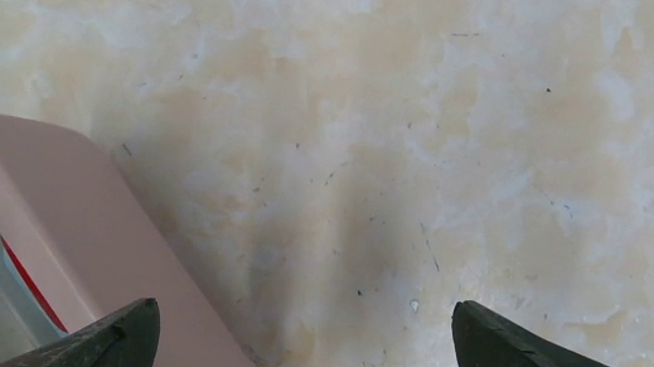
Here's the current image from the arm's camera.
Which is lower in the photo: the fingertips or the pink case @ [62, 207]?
In the photo, the fingertips appear lower than the pink case @ [62, 207].
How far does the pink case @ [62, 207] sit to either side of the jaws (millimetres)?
85 mm to the left, approximately.
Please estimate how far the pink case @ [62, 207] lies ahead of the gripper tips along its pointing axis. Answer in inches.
Estimated 1.5 in.
